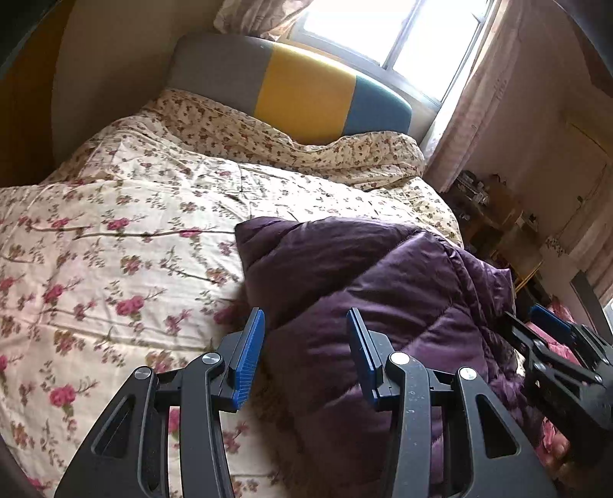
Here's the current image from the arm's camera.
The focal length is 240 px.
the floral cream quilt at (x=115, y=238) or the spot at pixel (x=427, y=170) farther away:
spot at pixel (x=427, y=170)
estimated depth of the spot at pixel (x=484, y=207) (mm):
1444
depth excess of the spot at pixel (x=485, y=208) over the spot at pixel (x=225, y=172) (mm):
919
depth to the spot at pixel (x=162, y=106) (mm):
600
